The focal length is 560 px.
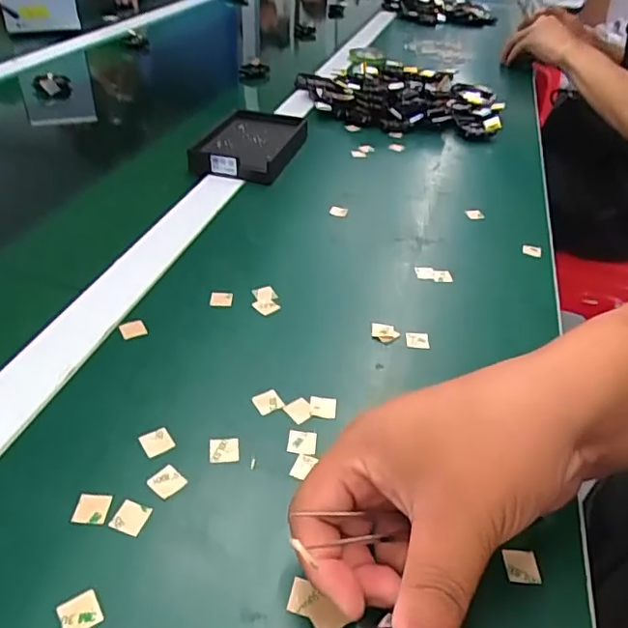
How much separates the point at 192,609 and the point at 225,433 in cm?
9.5

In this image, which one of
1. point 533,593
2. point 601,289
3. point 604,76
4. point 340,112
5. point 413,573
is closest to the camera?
point 413,573

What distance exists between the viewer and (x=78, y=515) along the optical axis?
10.65 inches

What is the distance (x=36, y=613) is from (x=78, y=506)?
5.0 cm

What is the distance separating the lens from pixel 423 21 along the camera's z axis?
49.11 inches

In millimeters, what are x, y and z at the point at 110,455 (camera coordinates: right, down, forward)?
(-108, 75, 297)

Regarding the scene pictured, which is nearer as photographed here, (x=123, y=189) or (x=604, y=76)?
(x=123, y=189)

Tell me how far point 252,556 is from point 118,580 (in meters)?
0.06

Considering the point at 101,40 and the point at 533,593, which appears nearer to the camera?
the point at 533,593

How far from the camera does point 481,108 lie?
0.74 metres

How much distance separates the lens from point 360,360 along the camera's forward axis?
369 millimetres

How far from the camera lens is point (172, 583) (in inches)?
9.83

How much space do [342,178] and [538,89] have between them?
0.64m

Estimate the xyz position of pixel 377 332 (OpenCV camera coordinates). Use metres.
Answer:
(0.044, 0.013, 0.390)

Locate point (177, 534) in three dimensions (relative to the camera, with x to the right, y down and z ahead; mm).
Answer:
(-65, 106, 269)

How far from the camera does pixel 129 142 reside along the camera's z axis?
57.56 inches

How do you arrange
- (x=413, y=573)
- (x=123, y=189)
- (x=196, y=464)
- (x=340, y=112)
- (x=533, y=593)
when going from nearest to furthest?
(x=413, y=573) → (x=533, y=593) → (x=196, y=464) → (x=123, y=189) → (x=340, y=112)

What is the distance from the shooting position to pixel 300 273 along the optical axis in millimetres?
438

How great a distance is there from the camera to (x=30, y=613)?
0.23 metres

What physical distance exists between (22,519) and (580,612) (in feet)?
0.85

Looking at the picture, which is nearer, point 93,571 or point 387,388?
point 93,571

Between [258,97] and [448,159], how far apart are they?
0.86 metres

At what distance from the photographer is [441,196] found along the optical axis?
1.866 ft
